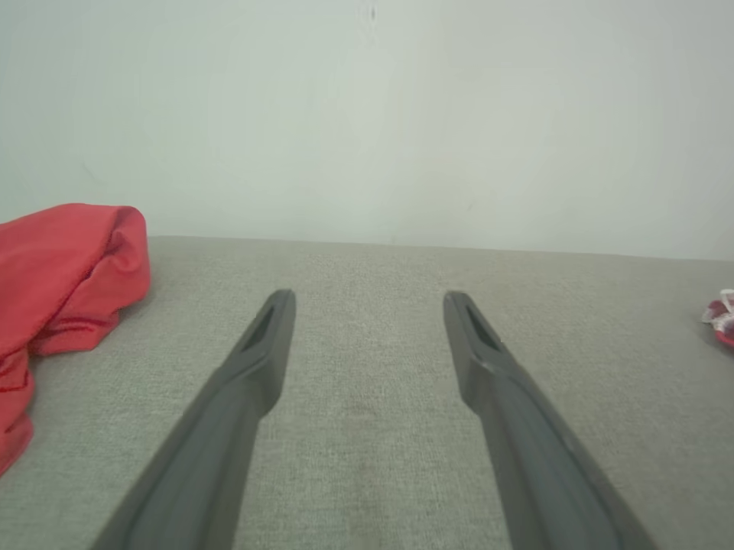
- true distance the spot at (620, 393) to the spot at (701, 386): 6.8 cm.
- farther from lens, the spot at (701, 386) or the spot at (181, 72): The spot at (181, 72).
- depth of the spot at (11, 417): 17.6 cm.
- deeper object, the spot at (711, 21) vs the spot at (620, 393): The spot at (711, 21).
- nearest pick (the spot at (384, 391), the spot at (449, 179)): The spot at (384, 391).
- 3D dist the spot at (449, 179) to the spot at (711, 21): 41.8 cm.
